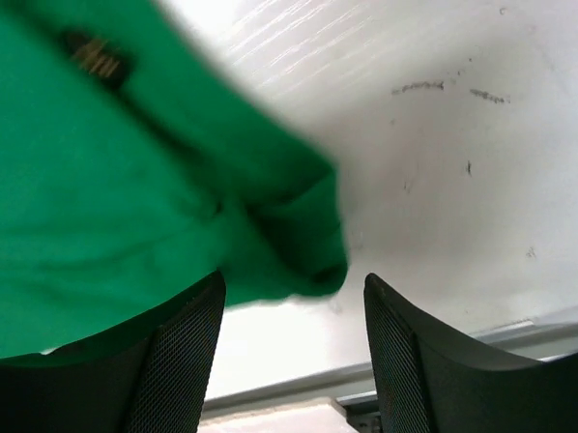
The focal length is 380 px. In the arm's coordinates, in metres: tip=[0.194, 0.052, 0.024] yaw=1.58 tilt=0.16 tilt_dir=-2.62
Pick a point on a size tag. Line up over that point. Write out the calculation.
Size tag: pixel (101, 60)
Where the gripper would land: (296, 258)
Offset right in the image ≈ -0.054 m
Offset up in the image ≈ 0.078 m
Image right, in the arm's axes = (cos(yaw), sin(yaw)) = (cos(1.58), sin(1.58)) = (-0.009, 1.000)
Image up, in the arm's axes = (-sin(yaw), cos(yaw)) = (-1.000, -0.009)
Move = offset right × image right + offset up × image up = -0.054 × (-0.009, 1.000) + 0.078 × (-1.000, -0.009) = (-0.078, -0.055) m
New position = tip + move = (0.194, 0.052) + (-0.078, -0.055) = (0.116, -0.003) m
Length of the move = √((-0.078)² + (-0.055)²) = 0.095 m
Lined up before moving (within 0.02 m)? 0.095 ≥ 0.02, so no
